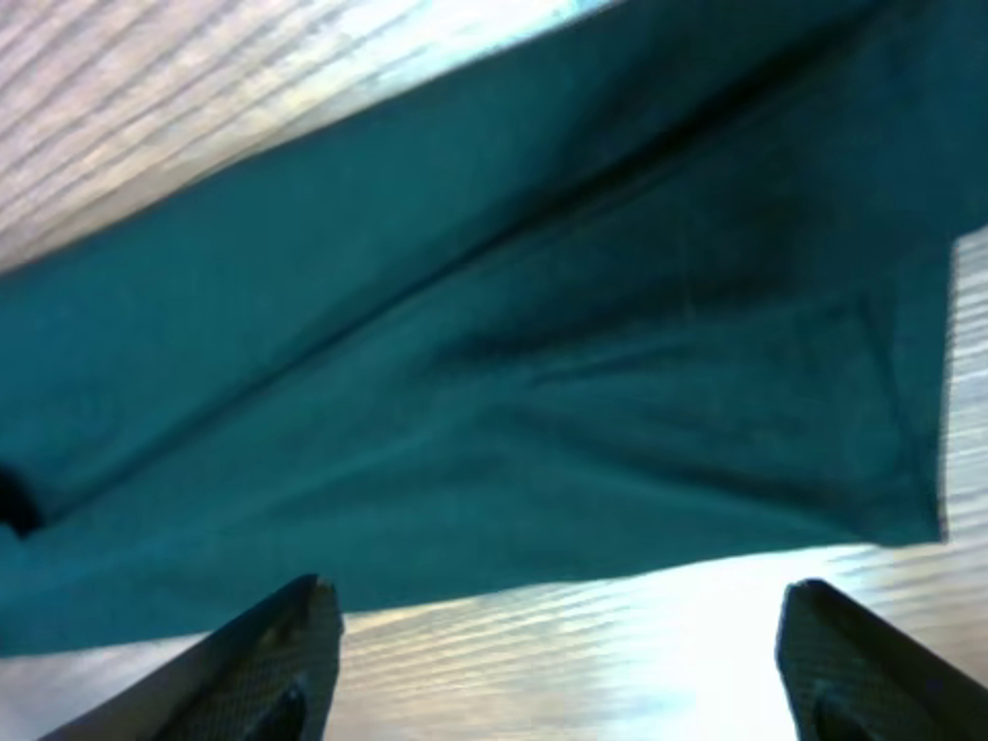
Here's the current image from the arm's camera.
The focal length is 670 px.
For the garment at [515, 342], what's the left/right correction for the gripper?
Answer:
left 15 millimetres
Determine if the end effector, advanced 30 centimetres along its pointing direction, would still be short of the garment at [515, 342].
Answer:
no
